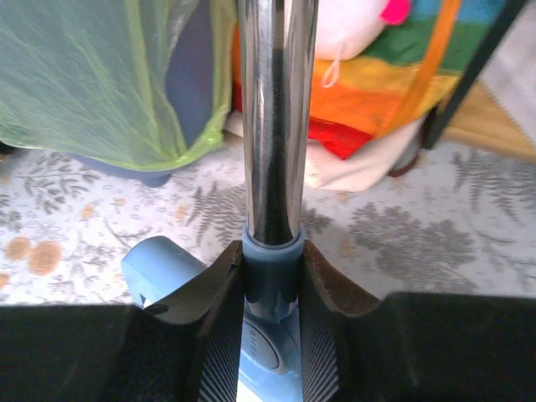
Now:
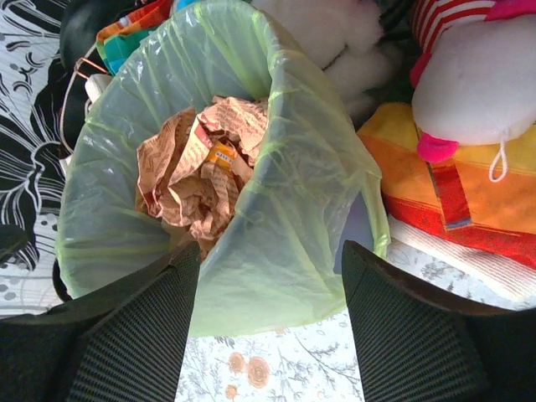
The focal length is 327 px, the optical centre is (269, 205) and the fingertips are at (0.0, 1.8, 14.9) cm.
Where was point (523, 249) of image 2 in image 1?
[332, 136]
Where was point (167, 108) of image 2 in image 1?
out of view
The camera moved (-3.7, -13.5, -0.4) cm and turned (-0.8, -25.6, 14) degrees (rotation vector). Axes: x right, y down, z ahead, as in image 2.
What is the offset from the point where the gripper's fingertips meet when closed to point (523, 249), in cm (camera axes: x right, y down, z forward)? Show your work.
In image 1: (332, 136)
Lens distortion: small
Without the rotation = (332, 136) rotated by (0.8, 25.6, -14) degrees = (484, 80)
Parallax in y = 80 − 249 = -169 px
Pixels from centre = 80 − 205 = -125 px
Depth = (focal length × move down − pixels from centre × move ahead) ÷ parallax = (327 × (-13.5) − (-125) × (-0.4)) ÷ (-169) = (-4414.5 − 50) ÷ (-169) = -4464.5 ÷ (-169) = 26.4 cm
Right of the camera ≈ 20.9 cm
Down from the camera ≈ 3.6 cm
Offset = (right, down, depth) − fingertips = (20.9, 3.6, 26.4) − (0.0, 1.8, 14.9) = (20.9, 1.8, 11.5) cm
Between the fingers? no
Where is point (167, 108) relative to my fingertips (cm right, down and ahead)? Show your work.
In image 1: out of view, so can't triangulate
Estimated depth ≈ 32.4 cm
Right of the camera = (x − centre x) × depth ÷ focal length = (167 − 269) × 32.4 ÷ 327 = -10.1 cm
Down from the camera = (y − centre y) × depth ÷ focal length = (108 − 205) × 32.4 ÷ 327 = -9.6 cm
Offset = (right, down, depth) − fingertips = (-10.1, -9.6, 32.4) − (0.0, 1.8, 14.9) = (-10.1, -11.4, 17.5) cm
Between the fingers? no
